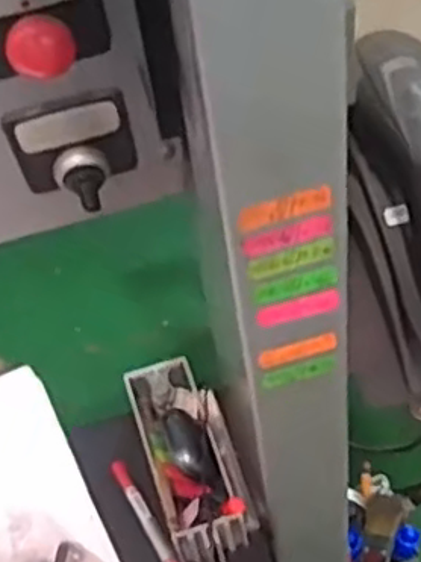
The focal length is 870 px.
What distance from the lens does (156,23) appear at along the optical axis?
0.357m

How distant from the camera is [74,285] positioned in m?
2.348

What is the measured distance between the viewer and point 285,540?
2.044 ft

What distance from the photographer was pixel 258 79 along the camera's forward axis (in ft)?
1.193

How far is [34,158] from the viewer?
1.511 feet

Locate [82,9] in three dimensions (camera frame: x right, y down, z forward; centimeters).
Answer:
(-5.3, -11.0, 39.2)

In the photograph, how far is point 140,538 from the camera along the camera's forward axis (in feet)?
2.044

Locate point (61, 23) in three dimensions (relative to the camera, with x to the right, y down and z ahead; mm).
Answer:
(-63, -106, 398)

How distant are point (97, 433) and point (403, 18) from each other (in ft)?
3.384

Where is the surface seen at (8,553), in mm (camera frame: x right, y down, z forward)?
(-149, 199, 620)

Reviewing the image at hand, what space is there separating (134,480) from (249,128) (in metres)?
0.356

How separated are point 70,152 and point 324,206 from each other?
0.450 feet

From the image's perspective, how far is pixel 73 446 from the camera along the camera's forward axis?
679 mm

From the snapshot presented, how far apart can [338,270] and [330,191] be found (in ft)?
0.171

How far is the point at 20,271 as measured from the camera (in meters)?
2.310

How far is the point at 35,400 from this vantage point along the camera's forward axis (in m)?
0.713
